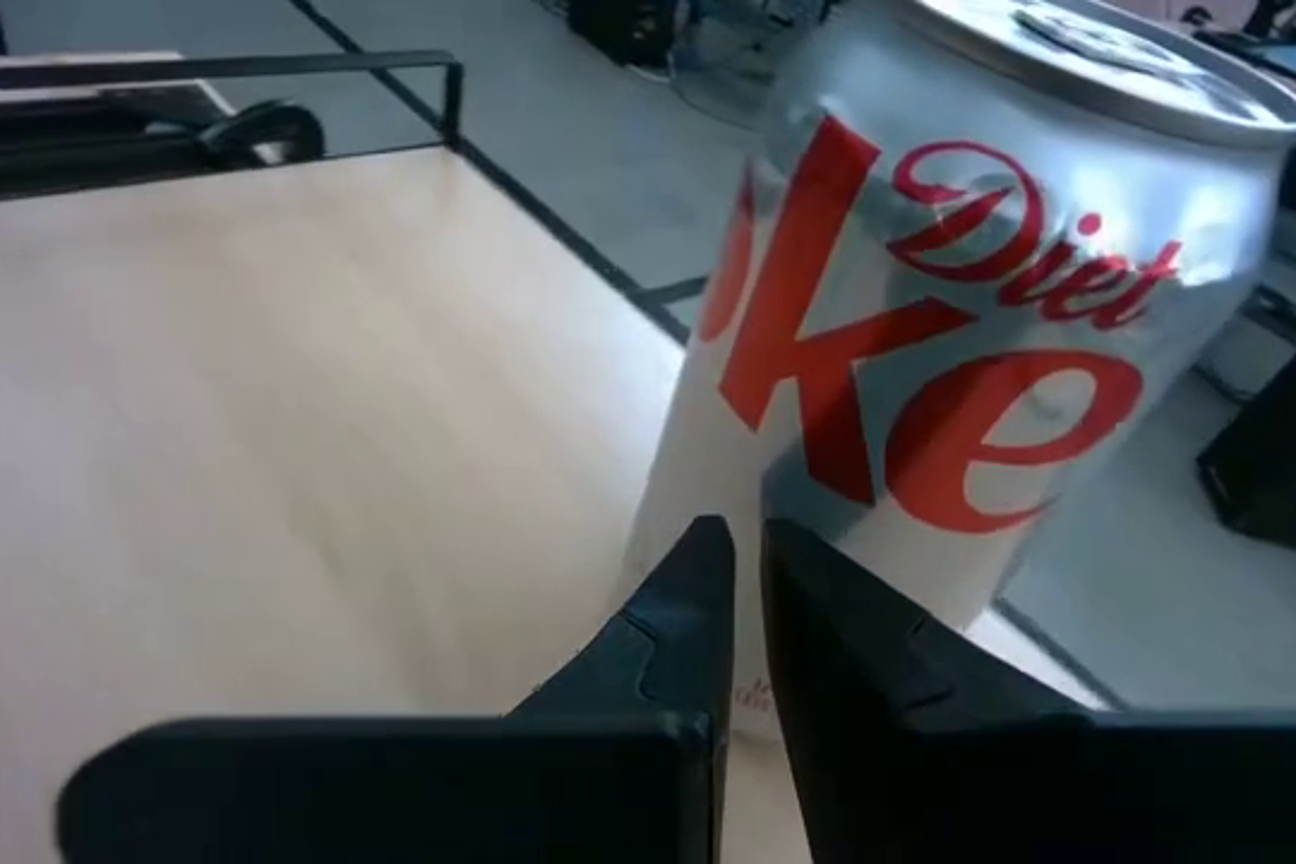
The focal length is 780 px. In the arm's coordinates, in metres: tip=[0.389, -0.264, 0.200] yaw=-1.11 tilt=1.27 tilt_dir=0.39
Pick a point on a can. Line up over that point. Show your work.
Can: pixel (999, 231)
Where the gripper would land: (682, 766)
Offset right in the picture: about 0.011 m
Offset up in the picture: about 0.004 m
Picture right, in the arm's axes = (cos(yaw), sin(yaw)) = (cos(-1.11), sin(-1.11)) = (0.445, -0.896)
Picture up, in the arm's axes = (-sin(yaw), cos(yaw)) = (0.896, 0.445)
Move = offset right * picture right + offset up * picture up = 0.011 * (0.445, -0.896) + 0.004 * (0.896, 0.445) = (0.008, -0.008) m
New position = tip + move = (0.389, -0.264) + (0.008, -0.008) = (0.397, -0.272) m
Distance to move = sqrt(0.008^2 + (-0.008)^2) = 0.011 m
Already lined up (within 0.02 m)? 0.011 < 0.02, so yes
